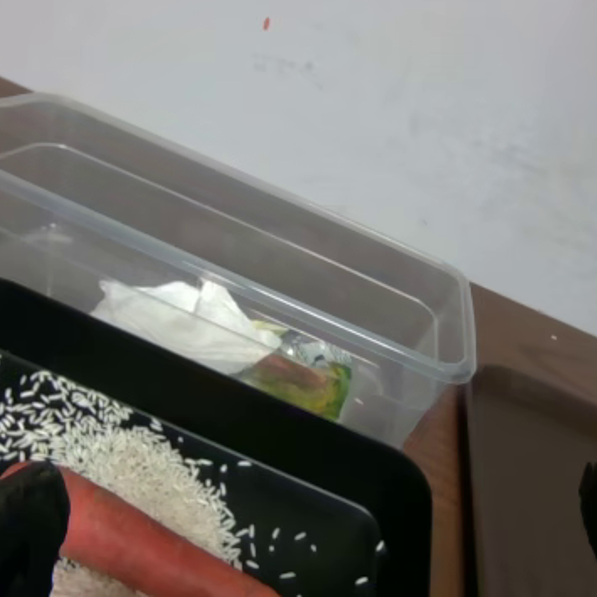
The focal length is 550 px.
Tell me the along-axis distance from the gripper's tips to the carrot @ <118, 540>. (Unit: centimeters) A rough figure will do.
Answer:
about 8 centimeters
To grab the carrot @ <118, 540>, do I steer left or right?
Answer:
left
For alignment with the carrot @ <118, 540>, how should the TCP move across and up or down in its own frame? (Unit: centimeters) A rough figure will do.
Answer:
8 centimeters to the left, 11 centimeters down
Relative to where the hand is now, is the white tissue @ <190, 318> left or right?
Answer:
left
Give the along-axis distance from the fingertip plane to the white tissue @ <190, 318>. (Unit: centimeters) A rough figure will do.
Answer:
about 20 centimeters
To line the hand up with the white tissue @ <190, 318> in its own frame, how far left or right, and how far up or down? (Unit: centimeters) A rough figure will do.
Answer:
7 centimeters to the left, 7 centimeters down
